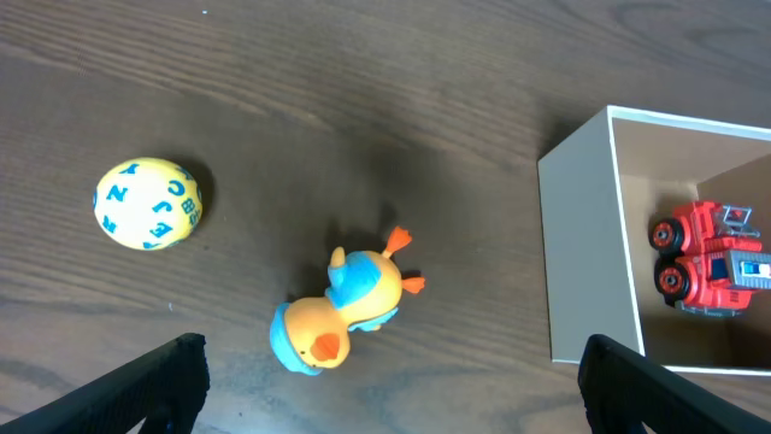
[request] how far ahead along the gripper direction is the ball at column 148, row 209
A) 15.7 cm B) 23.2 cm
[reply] A)
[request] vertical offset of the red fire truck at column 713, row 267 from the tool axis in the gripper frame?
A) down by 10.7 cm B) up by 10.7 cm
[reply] A)
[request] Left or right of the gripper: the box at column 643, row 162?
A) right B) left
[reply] A)
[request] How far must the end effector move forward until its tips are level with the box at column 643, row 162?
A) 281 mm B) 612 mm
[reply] A)
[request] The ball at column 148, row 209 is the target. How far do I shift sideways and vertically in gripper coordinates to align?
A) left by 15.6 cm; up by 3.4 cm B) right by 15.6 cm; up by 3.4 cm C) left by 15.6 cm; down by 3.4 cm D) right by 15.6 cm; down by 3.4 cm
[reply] C)
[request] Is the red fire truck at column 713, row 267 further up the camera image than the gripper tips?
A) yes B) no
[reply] A)
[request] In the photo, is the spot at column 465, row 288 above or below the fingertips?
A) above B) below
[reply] A)
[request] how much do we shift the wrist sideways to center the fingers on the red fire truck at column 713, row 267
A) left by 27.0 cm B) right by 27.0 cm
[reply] B)
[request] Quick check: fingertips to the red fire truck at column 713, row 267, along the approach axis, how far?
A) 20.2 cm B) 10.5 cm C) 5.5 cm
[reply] A)
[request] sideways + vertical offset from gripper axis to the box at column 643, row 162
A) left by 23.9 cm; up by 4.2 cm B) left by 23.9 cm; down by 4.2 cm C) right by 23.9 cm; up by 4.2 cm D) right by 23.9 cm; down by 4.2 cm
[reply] D)
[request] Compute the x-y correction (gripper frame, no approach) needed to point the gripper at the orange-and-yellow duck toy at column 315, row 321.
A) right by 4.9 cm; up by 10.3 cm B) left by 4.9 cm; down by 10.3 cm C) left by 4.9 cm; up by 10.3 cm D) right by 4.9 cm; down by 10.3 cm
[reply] B)
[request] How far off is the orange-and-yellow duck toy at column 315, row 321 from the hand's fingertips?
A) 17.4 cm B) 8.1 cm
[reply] A)
